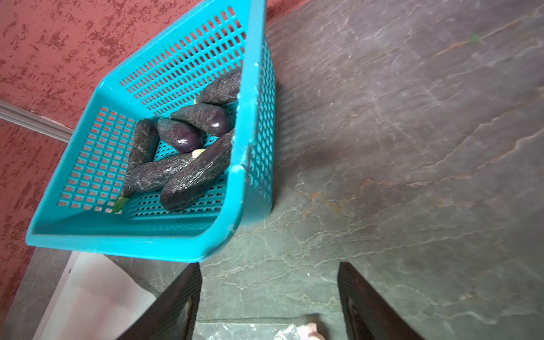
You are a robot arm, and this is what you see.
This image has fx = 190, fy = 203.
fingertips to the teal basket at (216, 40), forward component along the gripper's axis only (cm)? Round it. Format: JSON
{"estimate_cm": 23}

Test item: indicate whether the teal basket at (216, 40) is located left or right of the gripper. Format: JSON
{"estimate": "left"}

